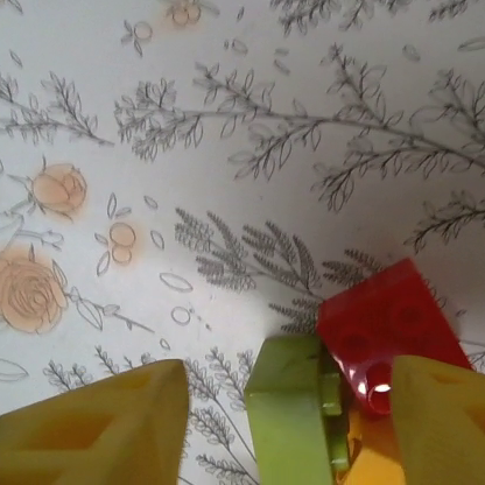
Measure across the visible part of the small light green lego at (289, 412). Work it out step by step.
True size ≈ 2.4 cm
Endpoints: (250, 418), (341, 405)
Apparent size = √((341 − 250)² + (418 − 405)²) = 92 px
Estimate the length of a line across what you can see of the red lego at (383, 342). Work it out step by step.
True size ≈ 3.0 cm
Endpoints: (341, 366), (440, 311)
Apparent size = √((440 − 341)² + (366 − 311)²) = 113 px
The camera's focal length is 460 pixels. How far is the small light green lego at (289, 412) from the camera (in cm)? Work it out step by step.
Distance = focal length × true size / apparent size = 460 × 2.4 / 92 = 12.0 cm
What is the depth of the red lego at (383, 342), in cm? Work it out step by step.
Distance = focal length × true size / apparent size = 460 × 3.0 / 113 = 12.2 cm
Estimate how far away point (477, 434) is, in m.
0.063
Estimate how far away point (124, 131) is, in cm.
14.4
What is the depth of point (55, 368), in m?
0.157
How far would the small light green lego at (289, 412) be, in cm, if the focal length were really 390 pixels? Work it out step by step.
Distance = focal length × true size / apparent size = 390 × 2.4 / 92 = 10.2 cm
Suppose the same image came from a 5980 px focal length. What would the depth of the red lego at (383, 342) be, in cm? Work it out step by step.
Distance = focal length × true size / apparent size = 5980 × 3.0 / 113 = 158.8 cm
